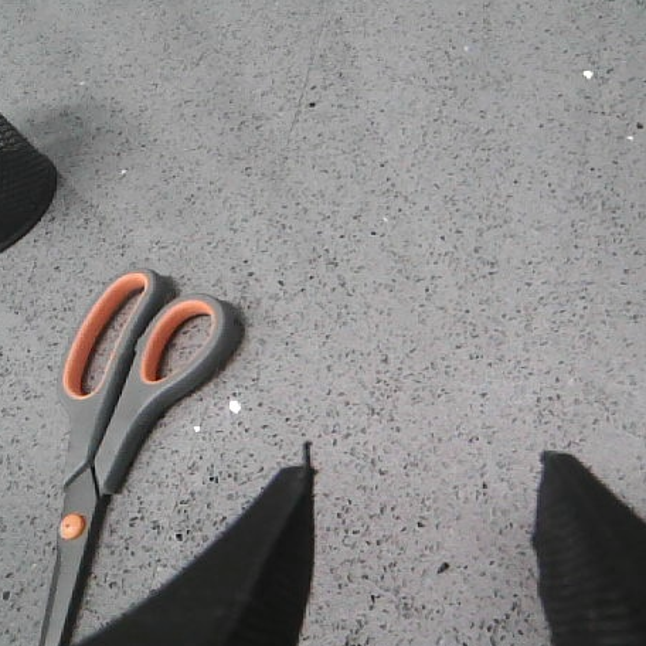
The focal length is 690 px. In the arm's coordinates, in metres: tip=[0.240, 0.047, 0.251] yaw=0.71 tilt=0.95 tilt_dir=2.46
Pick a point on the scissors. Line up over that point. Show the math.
Scissors: pixel (112, 415)
Where the gripper would land: (534, 635)
Offset right in the image ≈ -0.167 m
Offset up in the image ≈ 0.094 m
Image right, in the arm's axes = (cos(yaw), sin(yaw)) = (cos(0.71), sin(0.71)) = (0.758, 0.652)
Image up, in the arm's axes = (-sin(yaw), cos(yaw)) = (-0.652, 0.758)
Move = offset right * image right + offset up * image up = -0.167 * (0.758, 0.652) + 0.094 * (-0.652, 0.758) = (-0.188, -0.038) m
Goal = tip + move = (0.240, 0.047) + (-0.188, -0.038) = (0.052, 0.009) m
Distance to move = sqrt((-0.188)^2 + (-0.038)^2) = 0.192 m
Lined up before moving (within 0.02 m)? 0.192 >= 0.02, so no
